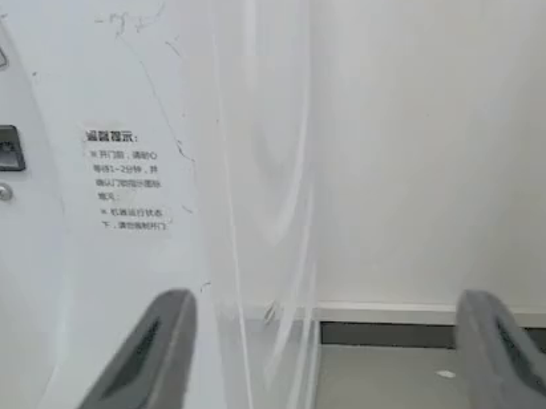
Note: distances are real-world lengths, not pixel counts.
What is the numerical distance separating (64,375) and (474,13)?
0.599 m

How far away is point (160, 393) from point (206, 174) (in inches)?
8.64

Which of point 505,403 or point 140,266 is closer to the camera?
point 505,403

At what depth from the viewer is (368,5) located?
0.760 m

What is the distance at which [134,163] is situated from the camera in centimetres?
28.9

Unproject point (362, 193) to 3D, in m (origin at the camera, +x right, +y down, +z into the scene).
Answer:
(0.116, -0.014, 0.851)

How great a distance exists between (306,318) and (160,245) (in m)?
0.452

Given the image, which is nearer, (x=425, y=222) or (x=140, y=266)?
(x=140, y=266)

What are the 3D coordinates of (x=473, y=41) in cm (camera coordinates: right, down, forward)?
(22.8, -18.4, 75.1)

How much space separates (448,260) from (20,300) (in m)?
0.630

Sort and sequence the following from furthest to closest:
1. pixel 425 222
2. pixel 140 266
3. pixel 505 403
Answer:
1. pixel 425 222
2. pixel 140 266
3. pixel 505 403

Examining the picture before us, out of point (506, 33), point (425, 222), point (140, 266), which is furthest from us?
point (425, 222)

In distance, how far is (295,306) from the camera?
2.065ft

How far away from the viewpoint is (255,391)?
41.8 centimetres

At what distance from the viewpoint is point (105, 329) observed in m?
0.329

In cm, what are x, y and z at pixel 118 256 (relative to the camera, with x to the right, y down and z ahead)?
(-7.1, 2.5, 31.0)

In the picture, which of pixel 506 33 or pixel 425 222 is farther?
pixel 425 222

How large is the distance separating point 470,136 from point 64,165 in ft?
1.972

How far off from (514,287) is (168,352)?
2.759ft

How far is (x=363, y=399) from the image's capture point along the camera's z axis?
0.839 m

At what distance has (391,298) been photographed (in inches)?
35.66

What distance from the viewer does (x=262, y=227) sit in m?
0.448

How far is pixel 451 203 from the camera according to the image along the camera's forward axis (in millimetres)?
833
